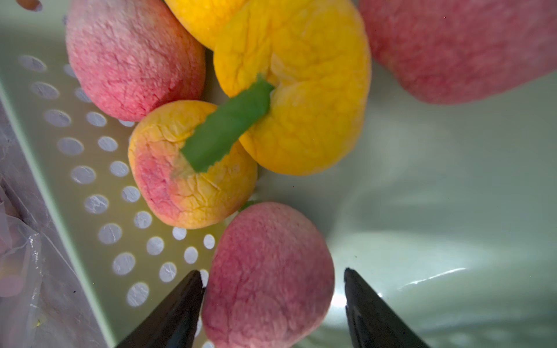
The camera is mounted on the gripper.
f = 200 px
How far in front of the tool tip does the peach at [138, 59] sit along the gripper's axis, ignoring sideways offset (centimeters)? Number only.
3.5

Does the ray from the fingers go within 5 cm of the pale green basket at [432, 210]? Answer yes or no.
no

Determine the lateral and vertical displacement of the end effector required to align it with the peach at [138, 59] in the gripper's own frame. Measure in centimeters. Number only. Count right and down as positive.
(-6.1, -9.0)

